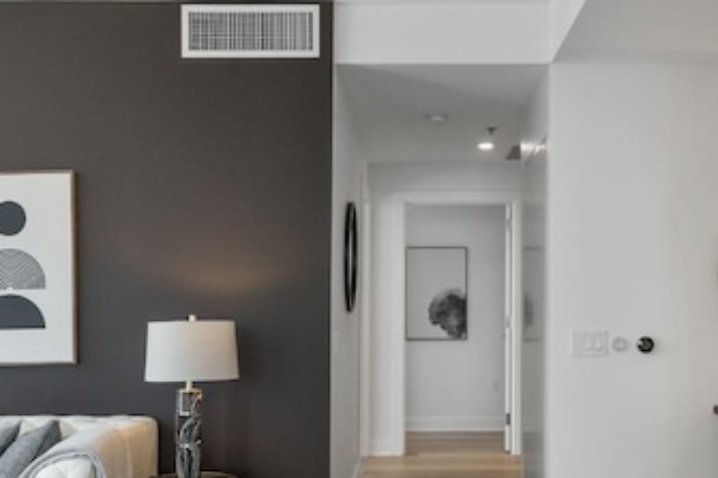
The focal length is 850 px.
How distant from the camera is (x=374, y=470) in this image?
6.45 meters

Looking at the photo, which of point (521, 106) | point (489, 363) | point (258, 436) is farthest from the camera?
point (489, 363)

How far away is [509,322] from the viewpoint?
7334 millimetres

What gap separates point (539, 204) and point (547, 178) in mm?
335

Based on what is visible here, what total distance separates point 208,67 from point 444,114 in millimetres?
1674

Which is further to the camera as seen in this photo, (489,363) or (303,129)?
(489,363)

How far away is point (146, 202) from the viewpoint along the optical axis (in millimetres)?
4131

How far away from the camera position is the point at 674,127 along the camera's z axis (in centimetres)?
419

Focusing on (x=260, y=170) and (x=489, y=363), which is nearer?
(x=260, y=170)

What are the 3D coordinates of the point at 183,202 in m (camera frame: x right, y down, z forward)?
(-0.84, -0.17, 4.13)

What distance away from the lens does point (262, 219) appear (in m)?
4.13

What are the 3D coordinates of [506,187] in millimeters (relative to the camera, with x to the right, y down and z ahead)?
(1225, -417, 7084)

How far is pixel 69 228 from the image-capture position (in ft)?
13.4

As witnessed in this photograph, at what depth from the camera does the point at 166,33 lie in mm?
4207

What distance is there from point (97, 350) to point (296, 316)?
0.96 meters

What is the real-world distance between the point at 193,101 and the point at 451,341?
5.33m

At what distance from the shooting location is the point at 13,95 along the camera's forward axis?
4.19 meters

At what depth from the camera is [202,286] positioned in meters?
4.09

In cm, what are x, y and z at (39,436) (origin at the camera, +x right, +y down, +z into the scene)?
(-133, 82, 352)

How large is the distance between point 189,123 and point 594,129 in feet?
6.44

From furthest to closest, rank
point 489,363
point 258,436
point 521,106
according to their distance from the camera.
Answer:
1. point 489,363
2. point 521,106
3. point 258,436

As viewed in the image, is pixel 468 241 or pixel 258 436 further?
pixel 468 241

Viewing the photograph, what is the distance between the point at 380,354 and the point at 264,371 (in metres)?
3.06
